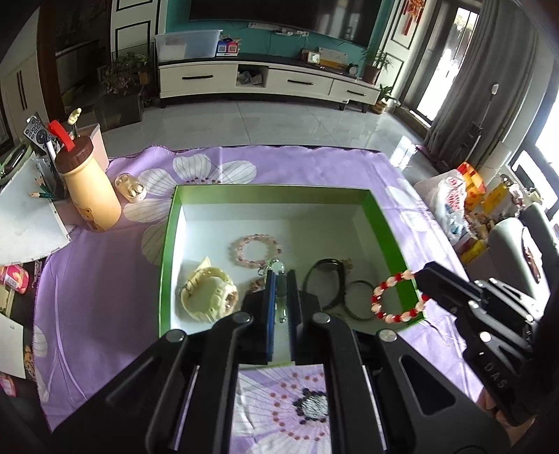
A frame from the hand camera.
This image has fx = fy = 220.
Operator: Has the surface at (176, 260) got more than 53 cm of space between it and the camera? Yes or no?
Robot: No.
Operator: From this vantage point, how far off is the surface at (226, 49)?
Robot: 120 cm.
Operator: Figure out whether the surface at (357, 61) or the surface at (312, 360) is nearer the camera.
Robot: The surface at (312, 360).
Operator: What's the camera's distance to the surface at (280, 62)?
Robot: 135 cm.
